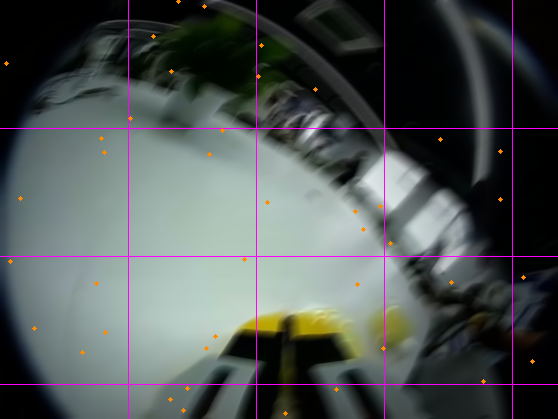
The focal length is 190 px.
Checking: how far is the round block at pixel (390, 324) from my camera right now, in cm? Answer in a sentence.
Along the camera's viewing axis, the round block at pixel (390, 324) is 23 cm out.

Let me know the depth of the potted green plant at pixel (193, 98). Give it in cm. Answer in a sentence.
The camera sees the potted green plant at pixel (193, 98) at a depth of 29 cm.

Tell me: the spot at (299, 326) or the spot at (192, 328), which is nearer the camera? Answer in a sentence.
From the camera's viewpoint, the closer of the spot at (299, 326) and the spot at (192, 328) is the spot at (299, 326).

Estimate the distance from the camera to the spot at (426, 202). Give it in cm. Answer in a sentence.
The depth of the spot at (426, 202) is 393 cm.

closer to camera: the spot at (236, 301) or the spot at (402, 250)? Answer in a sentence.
Looking at the spot at (236, 301) and the spot at (402, 250), what sits nearer the lens is the spot at (236, 301).

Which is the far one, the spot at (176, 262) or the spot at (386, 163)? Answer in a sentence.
Comparing the spot at (386, 163) and the spot at (176, 262), the more distant object is the spot at (386, 163).

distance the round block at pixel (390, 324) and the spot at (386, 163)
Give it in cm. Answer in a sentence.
A string stretched from the round block at pixel (390, 324) to the spot at (386, 163) would measure 601 cm.

